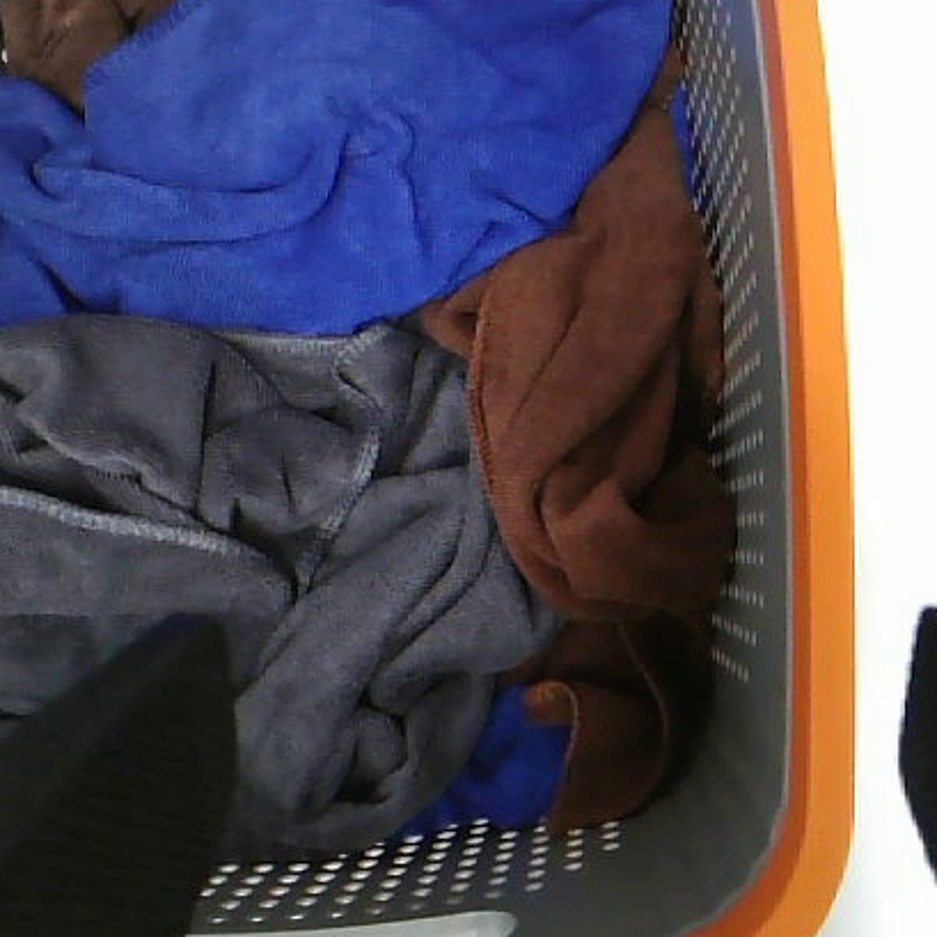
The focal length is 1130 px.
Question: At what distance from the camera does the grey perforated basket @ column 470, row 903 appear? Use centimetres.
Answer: 29.3 cm

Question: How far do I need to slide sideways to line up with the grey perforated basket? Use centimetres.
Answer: 2.3 cm left

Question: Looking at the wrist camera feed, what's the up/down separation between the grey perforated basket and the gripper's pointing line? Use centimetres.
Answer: 15.4 cm down

